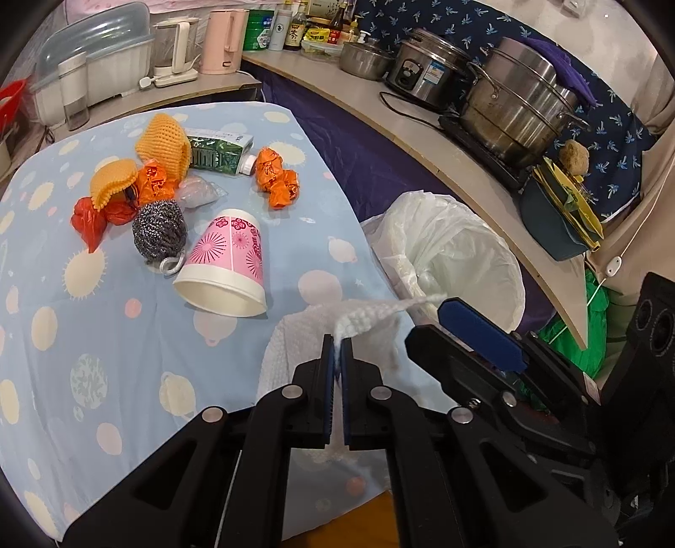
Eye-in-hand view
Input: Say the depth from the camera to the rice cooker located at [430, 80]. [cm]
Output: 60.2 centimetres.
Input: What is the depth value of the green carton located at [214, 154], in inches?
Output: Depth: 11.0 inches.
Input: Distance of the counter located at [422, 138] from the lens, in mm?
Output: About 512 millimetres.
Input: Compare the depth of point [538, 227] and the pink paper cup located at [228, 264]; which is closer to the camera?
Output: It looks like the pink paper cup located at [228, 264] is nearer.
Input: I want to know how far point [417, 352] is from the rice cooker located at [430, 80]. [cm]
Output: 84.3 centimetres or so.
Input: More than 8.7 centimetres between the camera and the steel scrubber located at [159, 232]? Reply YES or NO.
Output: YES
